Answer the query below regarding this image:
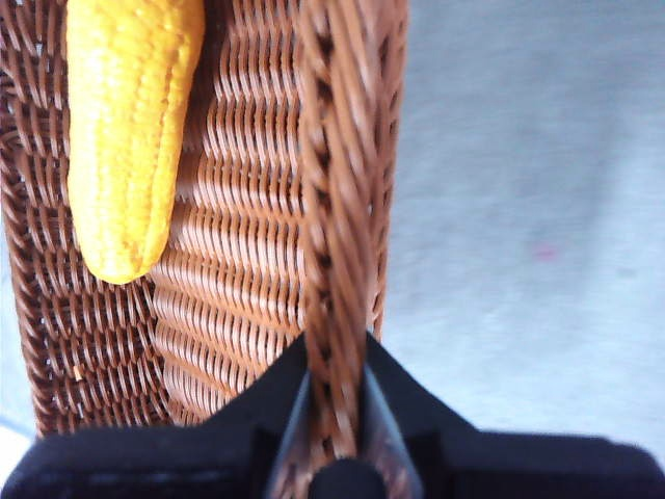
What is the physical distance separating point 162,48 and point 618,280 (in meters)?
0.23

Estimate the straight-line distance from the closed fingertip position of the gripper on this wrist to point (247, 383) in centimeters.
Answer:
8.1

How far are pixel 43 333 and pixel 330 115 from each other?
0.19m

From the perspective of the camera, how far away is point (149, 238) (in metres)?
0.20

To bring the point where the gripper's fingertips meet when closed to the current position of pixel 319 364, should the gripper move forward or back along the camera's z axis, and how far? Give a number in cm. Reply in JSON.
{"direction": "back", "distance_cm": 3.0}

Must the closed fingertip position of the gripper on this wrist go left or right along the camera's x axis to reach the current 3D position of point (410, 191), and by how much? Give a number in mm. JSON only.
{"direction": "right", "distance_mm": 38}

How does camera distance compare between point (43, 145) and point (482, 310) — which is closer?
point (43, 145)

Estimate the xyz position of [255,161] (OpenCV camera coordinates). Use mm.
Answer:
(-33, -34, 182)

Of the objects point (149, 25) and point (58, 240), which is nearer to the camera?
point (149, 25)

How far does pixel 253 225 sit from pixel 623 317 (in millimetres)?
182

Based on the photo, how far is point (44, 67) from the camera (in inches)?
8.22

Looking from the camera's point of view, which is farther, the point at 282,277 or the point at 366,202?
the point at 282,277

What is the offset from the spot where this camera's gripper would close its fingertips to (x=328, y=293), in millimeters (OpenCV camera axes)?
(-3, -16, -31)

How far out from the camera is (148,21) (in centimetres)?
17.1

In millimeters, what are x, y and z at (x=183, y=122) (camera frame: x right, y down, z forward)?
(-65, -52, 195)

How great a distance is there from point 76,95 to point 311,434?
0.16m

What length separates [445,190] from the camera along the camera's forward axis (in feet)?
0.81

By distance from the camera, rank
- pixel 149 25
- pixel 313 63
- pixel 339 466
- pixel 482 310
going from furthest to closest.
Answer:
1. pixel 482 310
2. pixel 149 25
3. pixel 313 63
4. pixel 339 466

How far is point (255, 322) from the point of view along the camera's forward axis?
0.629 feet

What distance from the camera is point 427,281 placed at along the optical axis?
26.2 centimetres

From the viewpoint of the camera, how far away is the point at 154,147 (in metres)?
0.19

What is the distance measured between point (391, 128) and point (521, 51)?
0.477 feet

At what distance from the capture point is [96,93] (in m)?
0.18

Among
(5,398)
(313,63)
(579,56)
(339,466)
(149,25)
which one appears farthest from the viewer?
(5,398)

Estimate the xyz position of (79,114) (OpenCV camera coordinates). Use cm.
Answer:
(-10.1, -5.1, 18.2)

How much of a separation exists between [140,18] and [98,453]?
163mm

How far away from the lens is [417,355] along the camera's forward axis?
0.27 meters
